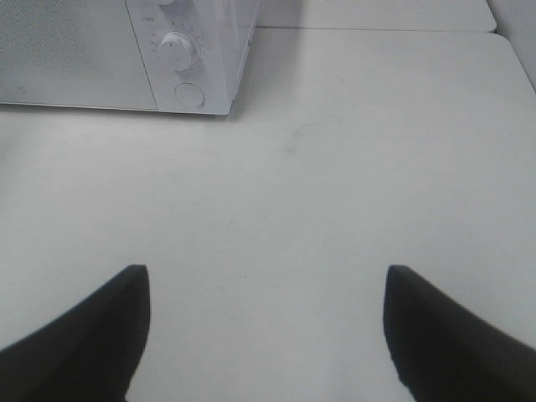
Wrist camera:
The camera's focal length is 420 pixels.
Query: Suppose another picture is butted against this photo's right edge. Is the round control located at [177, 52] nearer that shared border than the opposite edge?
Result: no
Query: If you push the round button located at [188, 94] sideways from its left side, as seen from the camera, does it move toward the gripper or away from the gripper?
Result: toward the gripper
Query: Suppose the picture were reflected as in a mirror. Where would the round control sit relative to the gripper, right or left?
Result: right
